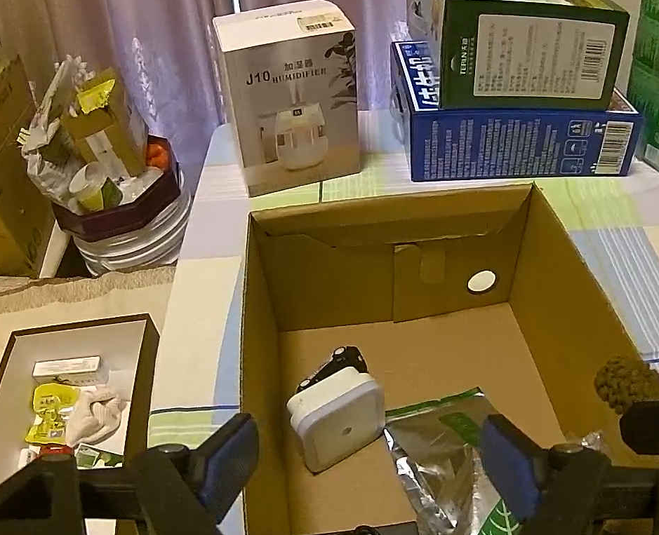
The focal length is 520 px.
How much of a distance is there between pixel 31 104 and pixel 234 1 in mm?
625

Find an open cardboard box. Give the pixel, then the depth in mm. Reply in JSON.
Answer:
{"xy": [566, 301], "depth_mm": 331}

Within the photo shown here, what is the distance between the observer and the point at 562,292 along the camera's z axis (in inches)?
13.30

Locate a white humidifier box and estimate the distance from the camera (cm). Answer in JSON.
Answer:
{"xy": [289, 95], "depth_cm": 51.8}

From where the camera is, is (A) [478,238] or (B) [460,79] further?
(B) [460,79]

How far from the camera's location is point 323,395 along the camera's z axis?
0.33m

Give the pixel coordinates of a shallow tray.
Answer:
(143, 371)

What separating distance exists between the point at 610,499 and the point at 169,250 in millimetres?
1090

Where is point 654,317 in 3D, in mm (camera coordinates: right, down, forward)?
(305, 44, 422)

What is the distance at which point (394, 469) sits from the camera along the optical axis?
13.72 inches

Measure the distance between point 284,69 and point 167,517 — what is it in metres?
0.49

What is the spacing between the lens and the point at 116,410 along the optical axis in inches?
26.75

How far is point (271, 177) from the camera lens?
58.0cm

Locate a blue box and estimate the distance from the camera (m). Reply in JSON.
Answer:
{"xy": [517, 140], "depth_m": 0.549}

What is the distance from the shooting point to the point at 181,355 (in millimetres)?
441

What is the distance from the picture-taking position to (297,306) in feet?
1.40

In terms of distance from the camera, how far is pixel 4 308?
0.90 m

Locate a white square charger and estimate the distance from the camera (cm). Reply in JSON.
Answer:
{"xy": [335, 421], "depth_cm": 32.7}

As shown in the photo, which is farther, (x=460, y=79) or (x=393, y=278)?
(x=460, y=79)

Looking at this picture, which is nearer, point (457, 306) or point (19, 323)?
point (457, 306)

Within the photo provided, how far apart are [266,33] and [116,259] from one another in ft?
2.38

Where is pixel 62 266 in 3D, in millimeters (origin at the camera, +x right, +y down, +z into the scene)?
(-616, -10, 1095)
